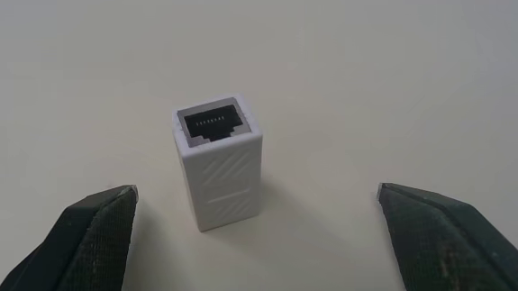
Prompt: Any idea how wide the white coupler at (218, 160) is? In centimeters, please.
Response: 2.0 centimeters.

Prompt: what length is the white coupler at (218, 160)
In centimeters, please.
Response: 3.6 centimeters.

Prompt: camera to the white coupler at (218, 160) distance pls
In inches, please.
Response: 3.4 inches.

